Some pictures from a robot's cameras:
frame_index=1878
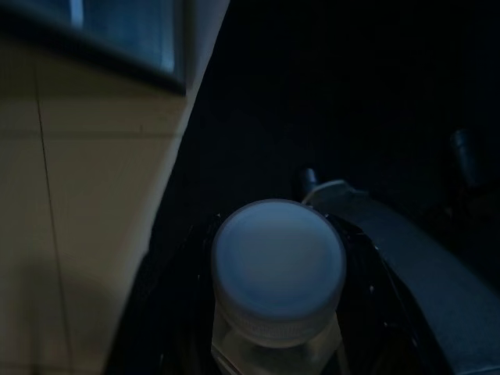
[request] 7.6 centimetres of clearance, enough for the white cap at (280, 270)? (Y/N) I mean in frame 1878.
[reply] Y.
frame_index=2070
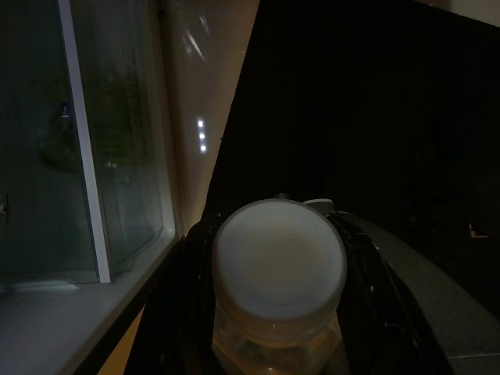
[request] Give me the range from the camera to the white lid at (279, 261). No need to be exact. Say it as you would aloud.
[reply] Eight centimetres.
